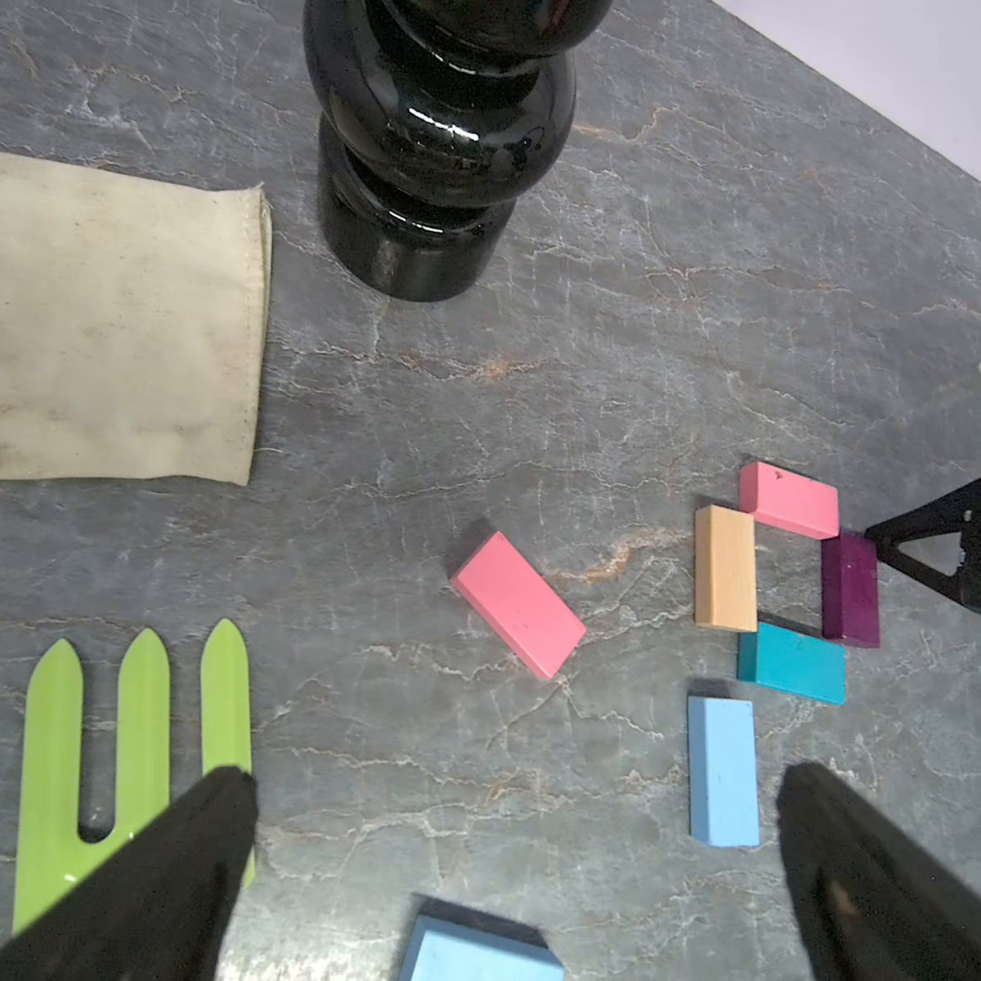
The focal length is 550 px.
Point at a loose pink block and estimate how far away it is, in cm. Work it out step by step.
Location: (516, 605)
Endpoints: (473, 555), (567, 656)
Apparent span = sqrt((567 - 473)^2 + (656 - 555)^2) = 138 px
True span: about 6.0 cm
Distance from the camera = focal length * true span / apparent span = 550 * 6.0 / 138 = 23.9 cm
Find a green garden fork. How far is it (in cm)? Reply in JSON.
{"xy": [131, 749], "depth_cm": 19.4}
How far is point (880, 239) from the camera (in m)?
0.438
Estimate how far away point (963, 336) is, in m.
0.445
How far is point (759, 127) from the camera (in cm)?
41.6
